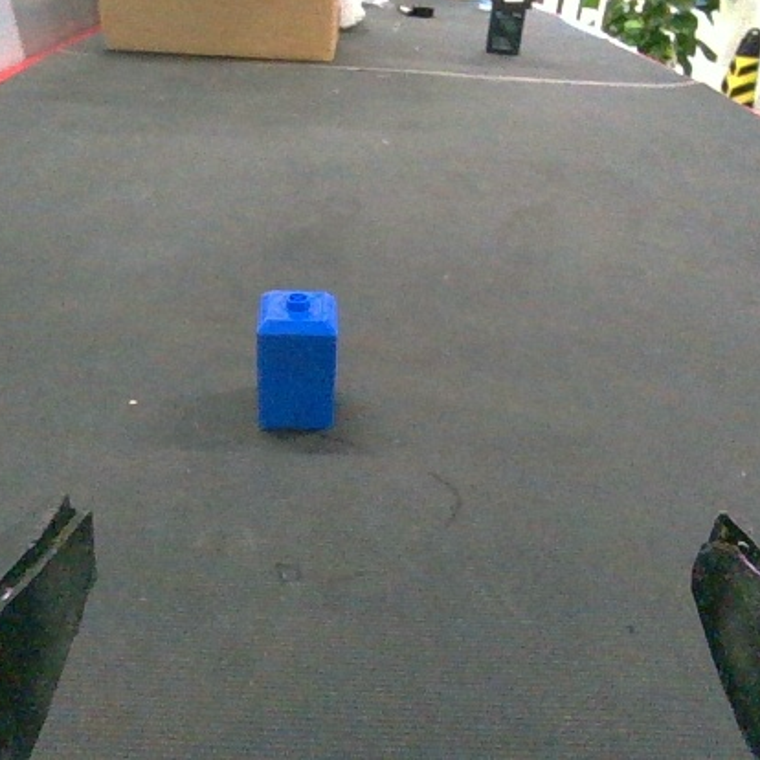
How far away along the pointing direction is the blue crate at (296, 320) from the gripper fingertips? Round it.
approx. 29 centimeters
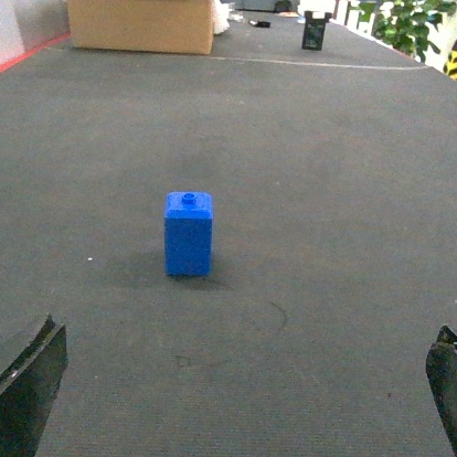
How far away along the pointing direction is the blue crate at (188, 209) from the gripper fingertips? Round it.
approx. 29 centimeters
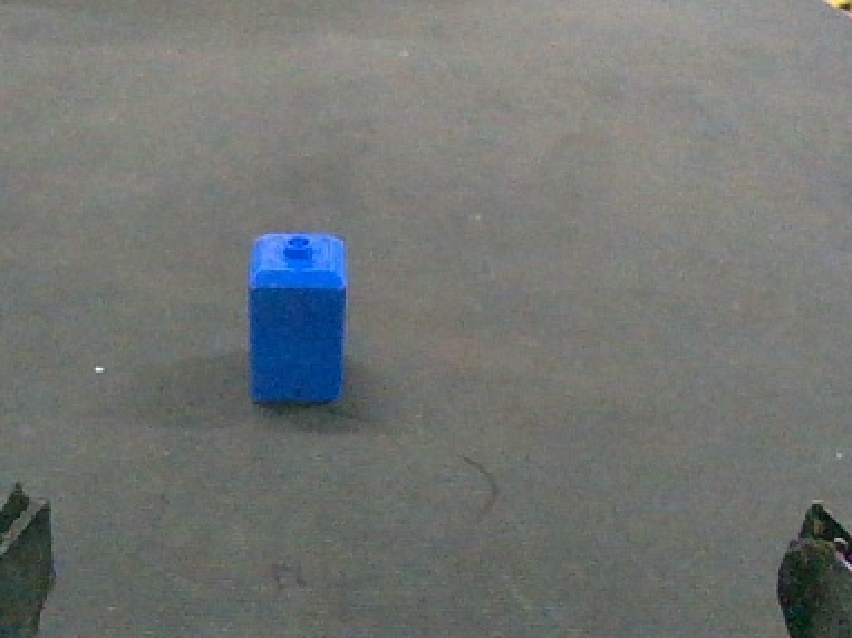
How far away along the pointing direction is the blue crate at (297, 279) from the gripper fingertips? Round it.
approx. 29 centimeters
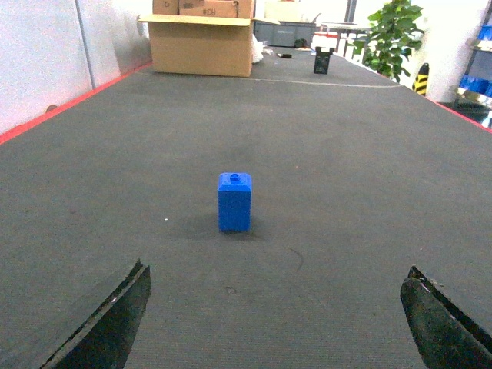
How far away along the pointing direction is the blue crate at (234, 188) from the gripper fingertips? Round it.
approx. 29 centimeters
